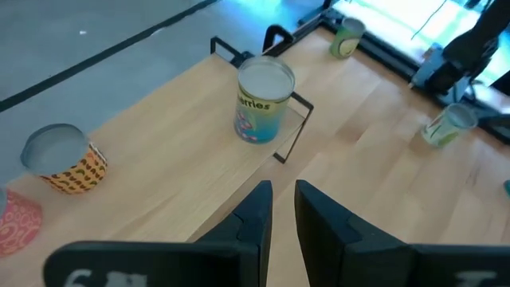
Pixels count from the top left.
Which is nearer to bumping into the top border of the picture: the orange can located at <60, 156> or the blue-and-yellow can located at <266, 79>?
the blue-and-yellow can
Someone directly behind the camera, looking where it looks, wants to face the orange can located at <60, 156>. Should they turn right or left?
left
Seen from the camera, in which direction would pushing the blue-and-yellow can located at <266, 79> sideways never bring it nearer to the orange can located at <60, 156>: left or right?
right
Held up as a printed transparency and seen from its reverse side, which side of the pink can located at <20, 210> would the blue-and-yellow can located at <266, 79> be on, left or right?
left
